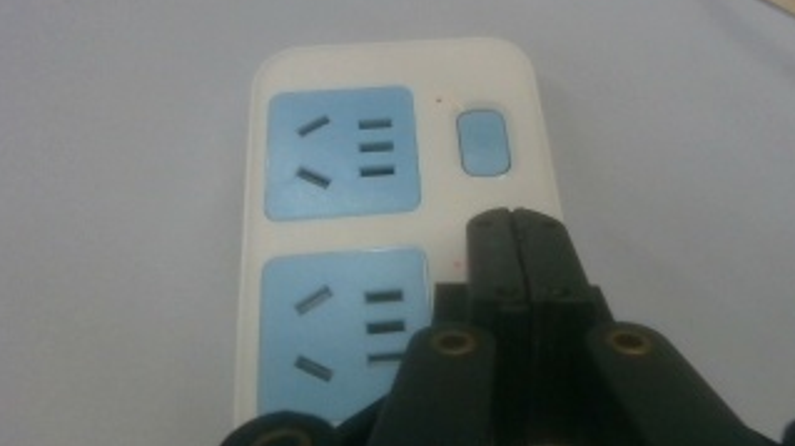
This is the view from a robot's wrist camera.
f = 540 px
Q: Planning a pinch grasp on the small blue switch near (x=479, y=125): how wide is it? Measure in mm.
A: 11 millimeters
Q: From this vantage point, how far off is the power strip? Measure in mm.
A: Looks like 127 millimeters.
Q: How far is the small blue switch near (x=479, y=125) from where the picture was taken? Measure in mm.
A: Depth: 130 millimeters.
